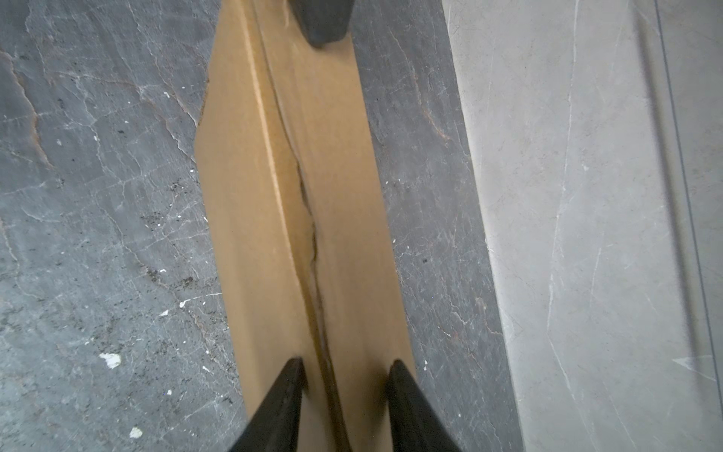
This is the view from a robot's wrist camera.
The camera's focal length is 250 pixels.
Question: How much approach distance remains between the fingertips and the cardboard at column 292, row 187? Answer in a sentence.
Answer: Only counting the approach direction, the cardboard at column 292, row 187 is forward of the fingertip plane by 2.0 cm.

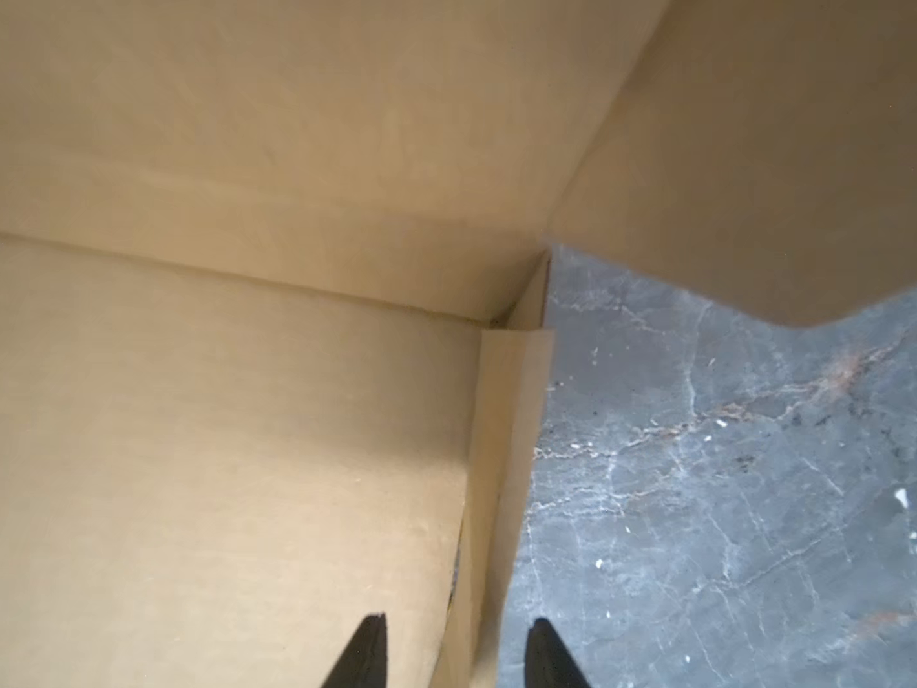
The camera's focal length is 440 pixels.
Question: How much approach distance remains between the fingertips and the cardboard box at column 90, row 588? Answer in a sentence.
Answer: Only counting the approach direction, the cardboard box at column 90, row 588 is forward of the fingertip plane by 4.1 cm.

